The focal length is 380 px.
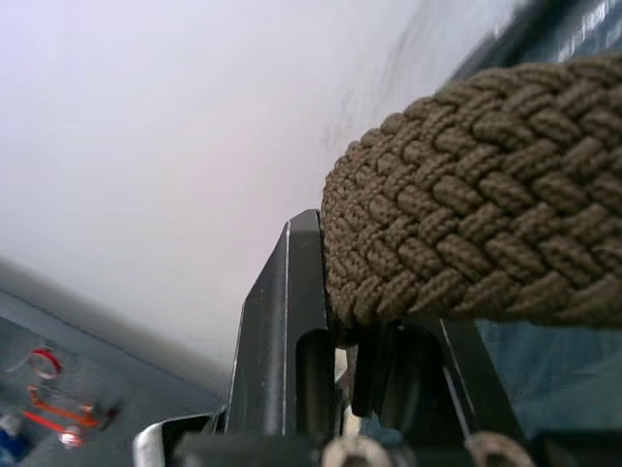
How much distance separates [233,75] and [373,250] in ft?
2.080

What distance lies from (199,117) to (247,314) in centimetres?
66.5

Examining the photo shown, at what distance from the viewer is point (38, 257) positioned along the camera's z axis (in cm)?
89.4

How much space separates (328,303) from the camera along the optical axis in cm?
6.4

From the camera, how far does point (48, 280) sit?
926mm

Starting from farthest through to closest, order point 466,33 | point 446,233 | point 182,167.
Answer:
point 182,167, point 466,33, point 446,233

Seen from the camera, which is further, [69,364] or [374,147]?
[69,364]

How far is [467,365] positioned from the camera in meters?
0.062

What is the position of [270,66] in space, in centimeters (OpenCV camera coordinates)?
(-6.3, -26.2, 60.9)

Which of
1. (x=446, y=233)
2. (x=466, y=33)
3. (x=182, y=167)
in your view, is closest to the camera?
(x=446, y=233)

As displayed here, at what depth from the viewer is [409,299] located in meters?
0.058

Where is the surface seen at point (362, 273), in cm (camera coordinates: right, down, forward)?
(0.8, 0.7, 6.1)

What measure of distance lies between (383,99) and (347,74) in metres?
0.069

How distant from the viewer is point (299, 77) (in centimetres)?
61.0

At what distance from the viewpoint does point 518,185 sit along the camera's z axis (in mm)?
59

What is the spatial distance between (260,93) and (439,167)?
620 millimetres

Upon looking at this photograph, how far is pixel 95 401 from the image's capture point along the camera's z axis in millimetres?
983

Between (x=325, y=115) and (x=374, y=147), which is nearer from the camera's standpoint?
(x=374, y=147)

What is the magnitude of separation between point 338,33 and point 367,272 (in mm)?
591

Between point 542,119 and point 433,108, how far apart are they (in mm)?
17

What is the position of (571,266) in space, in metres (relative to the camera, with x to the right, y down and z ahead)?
(0.039, 0.005, 0.057)

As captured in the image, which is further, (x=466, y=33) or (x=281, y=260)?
(x=466, y=33)

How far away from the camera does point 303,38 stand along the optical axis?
0.581 m
